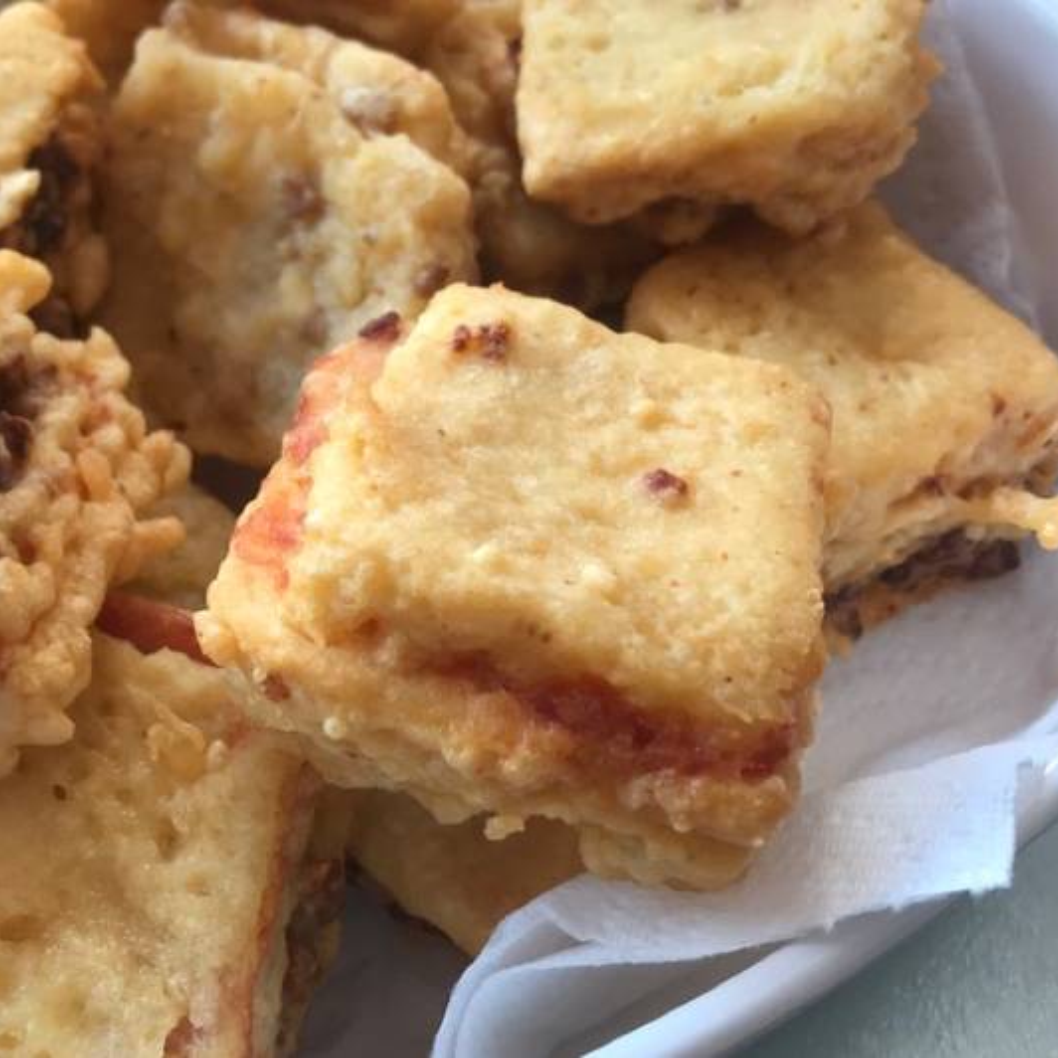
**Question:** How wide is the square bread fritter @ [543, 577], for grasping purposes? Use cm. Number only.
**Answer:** 5

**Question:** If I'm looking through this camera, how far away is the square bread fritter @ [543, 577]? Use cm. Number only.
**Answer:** 21

